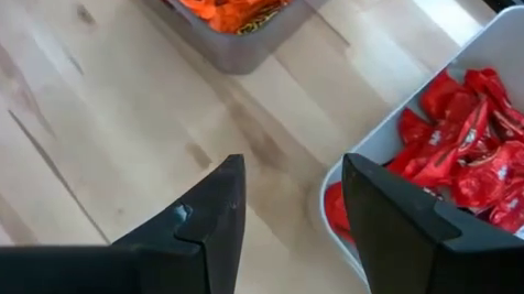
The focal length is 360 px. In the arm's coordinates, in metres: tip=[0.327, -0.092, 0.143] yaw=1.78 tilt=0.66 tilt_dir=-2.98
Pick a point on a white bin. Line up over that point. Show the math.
White bin: at (521, 35)
Where the gripper would land: (275, 200)
Error right in the image ≈ 0.161 m
Error up in the image ≈ 0.103 m
Image right, in the arm's axes = (cos(yaw), sin(yaw)) = (cos(1.78), sin(1.78)) = (-0.208, 0.978)
Image up, in the arm's axes = (-sin(yaw), cos(yaw)) = (-0.978, -0.208)
Move = error right × image right + error up × image up = 0.161 × (-0.208, 0.978) + 0.103 × (-0.978, -0.208) = (-0.134, 0.136) m
Goal = tip + move = (0.327, -0.092) + (-0.134, 0.136) = (0.193, 0.044) m
Length of the move = √((-0.134)² + 0.136²) = 0.191 m
Lined up to begin with (within 0.02 m)? 0.191 ≥ 0.02, so no
